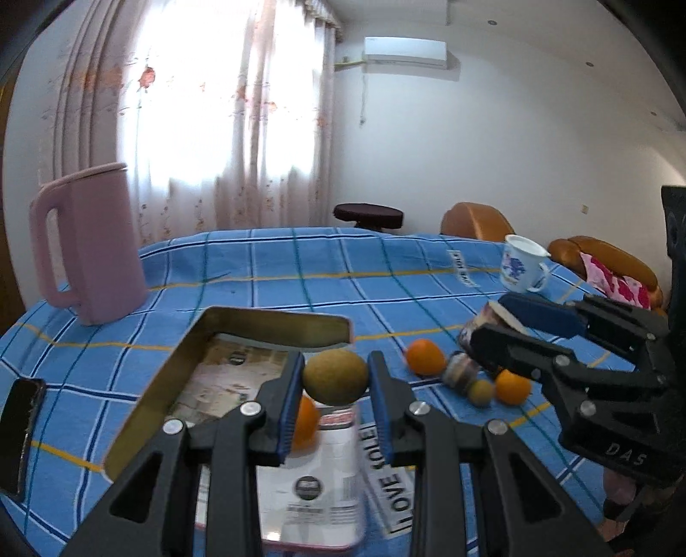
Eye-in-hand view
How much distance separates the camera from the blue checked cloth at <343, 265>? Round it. The depth is 43 cm.
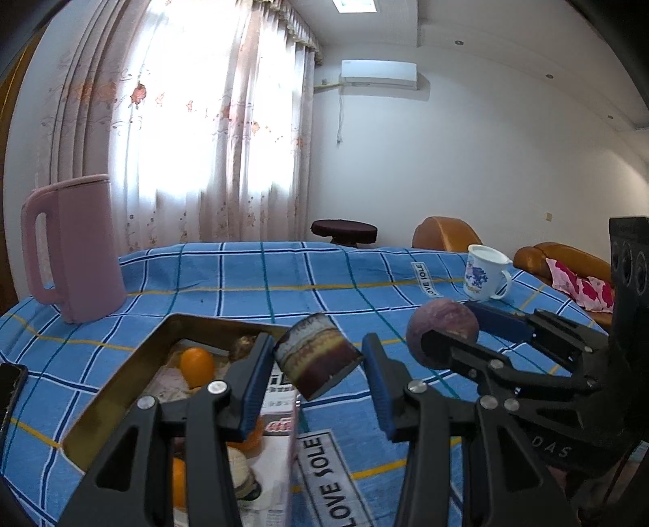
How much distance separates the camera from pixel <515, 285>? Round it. The depth is 43 cm.
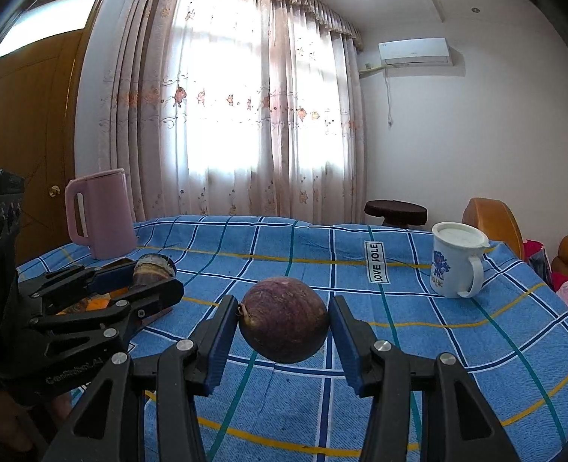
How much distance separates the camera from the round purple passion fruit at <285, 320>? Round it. The depth is 10 cm.
